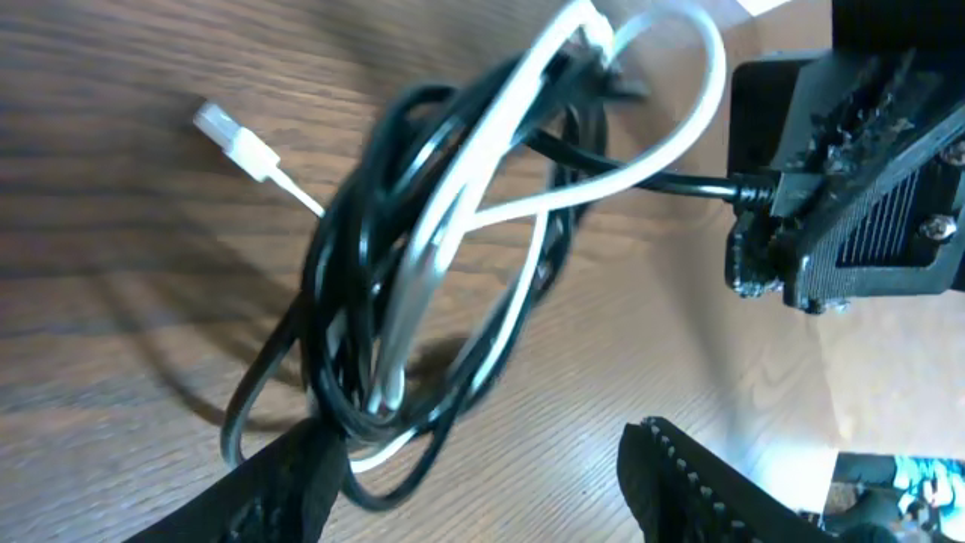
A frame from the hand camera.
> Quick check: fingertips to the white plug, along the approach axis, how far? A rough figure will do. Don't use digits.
Nine centimetres.
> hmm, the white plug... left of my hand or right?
Left.
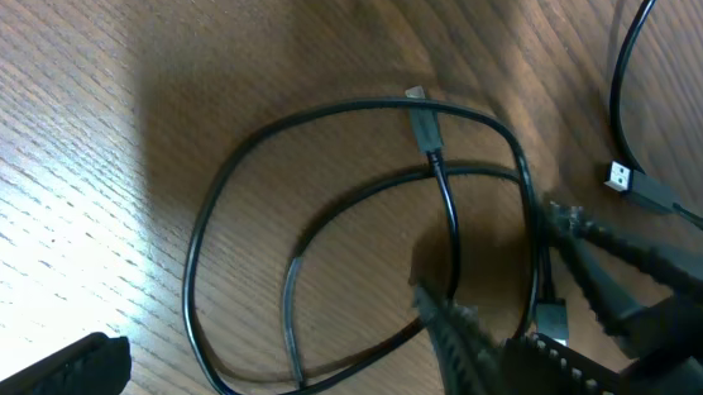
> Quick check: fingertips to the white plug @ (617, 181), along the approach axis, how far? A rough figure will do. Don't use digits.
Thirteen centimetres.
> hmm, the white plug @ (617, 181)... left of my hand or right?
Right.
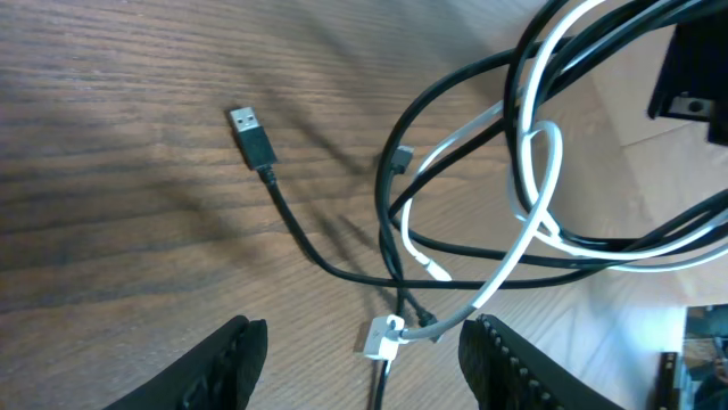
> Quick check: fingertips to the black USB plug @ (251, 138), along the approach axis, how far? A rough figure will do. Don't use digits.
Thirteen centimetres.
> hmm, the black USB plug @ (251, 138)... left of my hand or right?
Left.
